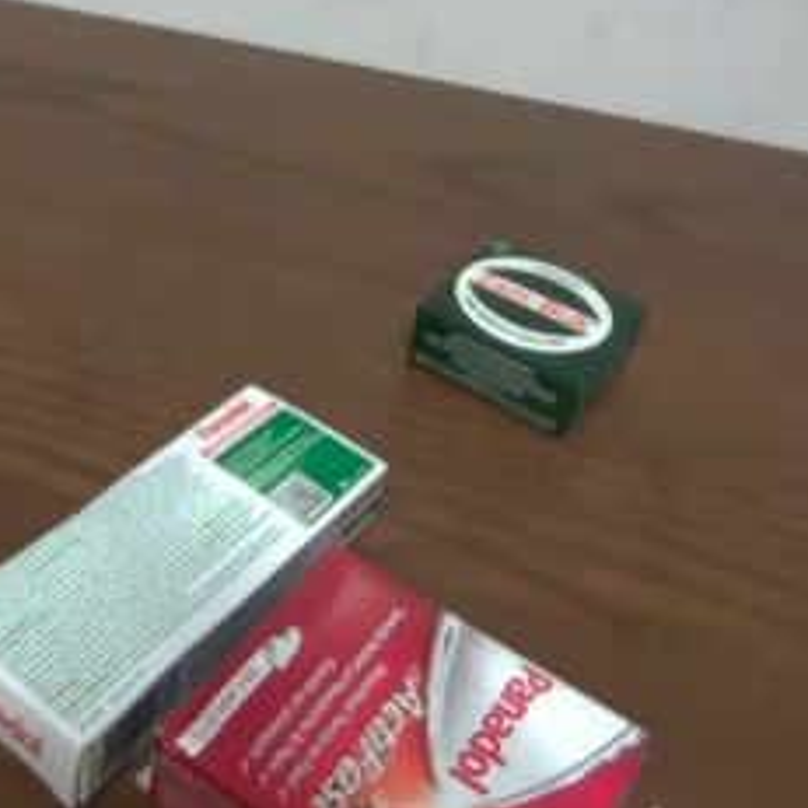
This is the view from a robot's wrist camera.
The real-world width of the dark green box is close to 7cm.
